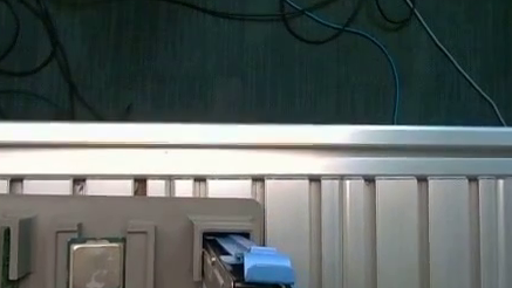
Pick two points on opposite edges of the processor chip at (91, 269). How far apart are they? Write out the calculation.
Physical size ≈ 3.2 cm
Endpoints: (68, 269), (122, 269)
Apparent size = 122 − 68 = 54 px
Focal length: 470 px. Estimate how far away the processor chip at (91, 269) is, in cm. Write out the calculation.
Distance from the camera = focal length × physical size / apparent size = 470 × 3.2 / 54 = 27.9 cm
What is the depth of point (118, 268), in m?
0.292
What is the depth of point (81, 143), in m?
0.307
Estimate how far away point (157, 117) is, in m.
1.147
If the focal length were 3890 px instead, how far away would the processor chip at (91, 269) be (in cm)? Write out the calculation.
Distance from the camera = focal length × physical size / apparent size = 3890 × 3.2 / 54 = 230.5 cm
